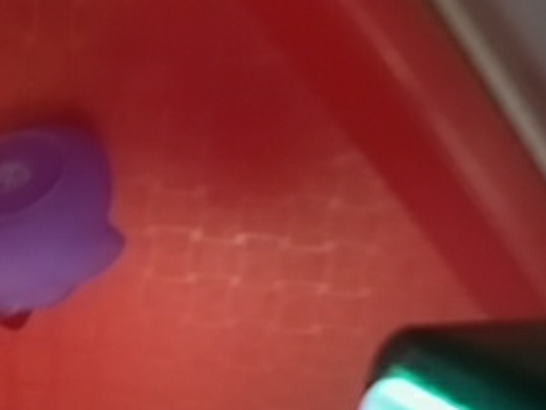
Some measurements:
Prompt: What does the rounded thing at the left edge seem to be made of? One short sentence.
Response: It seems to be made of plastic.

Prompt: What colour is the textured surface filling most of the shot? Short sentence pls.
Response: The textured surface is red.

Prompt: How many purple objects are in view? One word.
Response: One

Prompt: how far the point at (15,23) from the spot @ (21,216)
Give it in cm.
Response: 3.3 cm.

